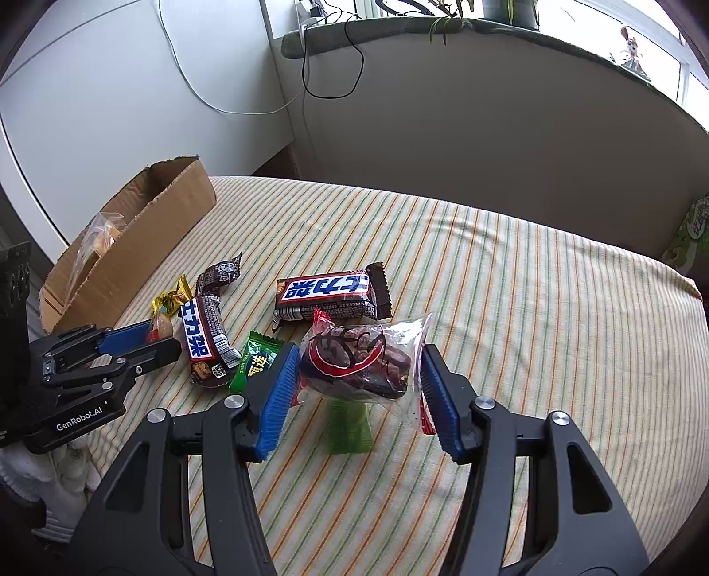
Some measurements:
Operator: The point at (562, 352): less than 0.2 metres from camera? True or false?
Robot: True
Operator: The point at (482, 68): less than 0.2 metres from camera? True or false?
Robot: False
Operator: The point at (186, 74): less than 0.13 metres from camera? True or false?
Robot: False
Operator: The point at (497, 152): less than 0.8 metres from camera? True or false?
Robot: True
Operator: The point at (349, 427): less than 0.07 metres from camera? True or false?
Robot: False
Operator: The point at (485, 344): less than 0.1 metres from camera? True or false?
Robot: False
